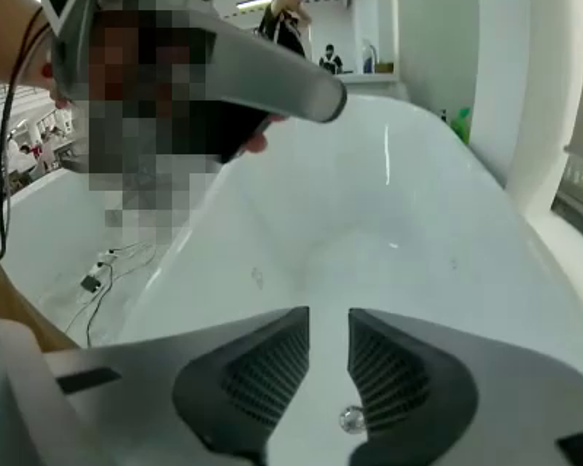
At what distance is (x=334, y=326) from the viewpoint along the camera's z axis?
62.2 cm

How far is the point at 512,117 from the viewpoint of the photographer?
272 millimetres

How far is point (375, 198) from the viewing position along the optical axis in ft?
2.622

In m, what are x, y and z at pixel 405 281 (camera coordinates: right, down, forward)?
(0.367, 0.172, 0.663)

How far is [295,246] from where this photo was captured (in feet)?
2.640

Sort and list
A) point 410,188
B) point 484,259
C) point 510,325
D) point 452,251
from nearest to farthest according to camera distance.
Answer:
point 510,325, point 484,259, point 452,251, point 410,188

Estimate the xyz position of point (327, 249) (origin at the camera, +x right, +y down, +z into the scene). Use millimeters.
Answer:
(133, 65, 831)

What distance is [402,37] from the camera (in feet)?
3.355

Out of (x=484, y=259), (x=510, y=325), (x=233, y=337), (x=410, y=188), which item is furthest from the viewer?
(x=410, y=188)

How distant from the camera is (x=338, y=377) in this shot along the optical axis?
0.519 meters

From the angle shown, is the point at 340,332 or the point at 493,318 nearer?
the point at 493,318

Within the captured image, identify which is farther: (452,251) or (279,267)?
(279,267)

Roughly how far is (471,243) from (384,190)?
43.4 centimetres

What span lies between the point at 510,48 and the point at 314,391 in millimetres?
909

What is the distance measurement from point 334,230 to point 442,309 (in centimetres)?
50.3

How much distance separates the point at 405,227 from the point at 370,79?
80.2 centimetres

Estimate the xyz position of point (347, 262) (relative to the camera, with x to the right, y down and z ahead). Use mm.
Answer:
(197, 110, 774)

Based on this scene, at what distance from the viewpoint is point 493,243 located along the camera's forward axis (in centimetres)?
30.2

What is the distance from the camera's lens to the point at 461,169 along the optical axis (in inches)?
16.74

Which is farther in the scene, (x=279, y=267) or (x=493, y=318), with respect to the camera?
(x=279, y=267)

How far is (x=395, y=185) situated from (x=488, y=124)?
1.282 ft

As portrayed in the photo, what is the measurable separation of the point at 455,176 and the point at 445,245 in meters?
0.185

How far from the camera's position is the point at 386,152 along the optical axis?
0.707 metres
